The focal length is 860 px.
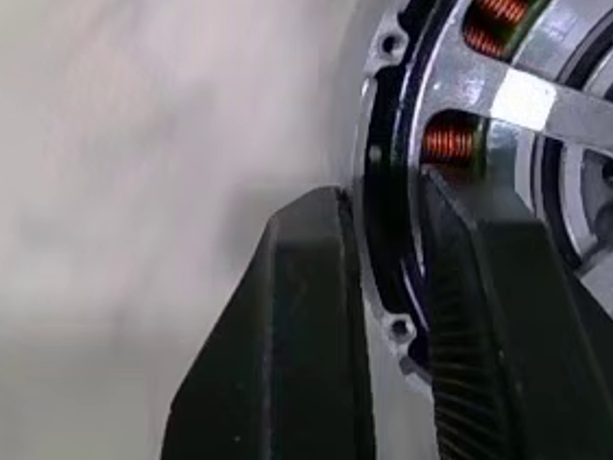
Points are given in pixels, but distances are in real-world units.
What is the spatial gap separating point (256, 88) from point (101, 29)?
2.6 cm

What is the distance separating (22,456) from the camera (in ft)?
0.485

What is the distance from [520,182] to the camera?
0.113m

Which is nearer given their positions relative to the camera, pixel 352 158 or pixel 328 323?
pixel 328 323

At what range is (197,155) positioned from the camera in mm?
133

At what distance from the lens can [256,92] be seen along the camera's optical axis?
13.1 centimetres

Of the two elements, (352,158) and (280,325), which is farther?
(352,158)

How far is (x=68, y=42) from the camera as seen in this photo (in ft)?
0.430

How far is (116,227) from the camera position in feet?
0.450

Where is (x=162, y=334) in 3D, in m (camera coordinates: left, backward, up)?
(0.023, -0.141, -0.017)

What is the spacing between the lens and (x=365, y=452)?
63 mm

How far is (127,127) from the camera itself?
13.3 cm

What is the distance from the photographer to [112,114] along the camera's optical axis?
133mm

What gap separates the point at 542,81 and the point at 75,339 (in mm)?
84

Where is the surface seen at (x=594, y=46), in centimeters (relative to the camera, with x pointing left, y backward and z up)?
(-3.9, -11.3, 2.5)

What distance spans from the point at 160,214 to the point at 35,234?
0.020 metres

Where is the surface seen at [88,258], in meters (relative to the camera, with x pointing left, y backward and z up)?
(0.035, -0.138, -0.004)

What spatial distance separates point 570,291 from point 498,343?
0.036ft

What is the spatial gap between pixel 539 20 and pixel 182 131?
0.056m
